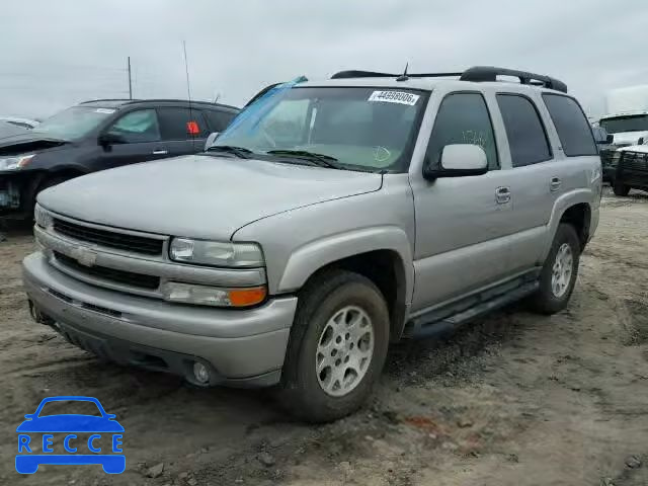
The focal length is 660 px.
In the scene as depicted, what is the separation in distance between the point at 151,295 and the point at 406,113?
1.90m

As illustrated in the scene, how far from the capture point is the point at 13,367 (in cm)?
392

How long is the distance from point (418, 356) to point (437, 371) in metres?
0.25

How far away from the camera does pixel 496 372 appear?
426 centimetres

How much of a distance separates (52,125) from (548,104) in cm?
640

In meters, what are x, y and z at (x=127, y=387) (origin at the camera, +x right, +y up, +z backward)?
(-1.11, -0.81, -3.68)

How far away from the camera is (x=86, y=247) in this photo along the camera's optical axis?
3.13 metres

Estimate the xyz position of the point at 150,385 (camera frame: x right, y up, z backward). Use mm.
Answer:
(-984, -806, -3713)

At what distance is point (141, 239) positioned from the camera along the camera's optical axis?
9.61 feet

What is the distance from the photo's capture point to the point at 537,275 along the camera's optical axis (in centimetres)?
512

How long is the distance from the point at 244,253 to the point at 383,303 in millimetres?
989

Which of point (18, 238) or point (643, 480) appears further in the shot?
point (18, 238)

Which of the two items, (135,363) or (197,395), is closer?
(135,363)

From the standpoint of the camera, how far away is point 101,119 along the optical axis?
8.30m

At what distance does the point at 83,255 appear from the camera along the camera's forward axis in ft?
10.3

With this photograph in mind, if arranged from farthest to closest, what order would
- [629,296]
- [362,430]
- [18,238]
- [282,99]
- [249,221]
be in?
[18,238] > [629,296] > [282,99] > [362,430] > [249,221]

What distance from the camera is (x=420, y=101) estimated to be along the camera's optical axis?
3961 millimetres

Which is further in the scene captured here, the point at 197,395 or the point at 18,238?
the point at 18,238

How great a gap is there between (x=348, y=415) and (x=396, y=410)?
297 mm

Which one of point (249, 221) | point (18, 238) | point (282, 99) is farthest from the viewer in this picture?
point (18, 238)

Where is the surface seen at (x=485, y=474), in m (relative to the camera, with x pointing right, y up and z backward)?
(0.74, -1.06, -3.01)

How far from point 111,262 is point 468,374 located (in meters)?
2.35

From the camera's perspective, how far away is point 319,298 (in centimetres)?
310
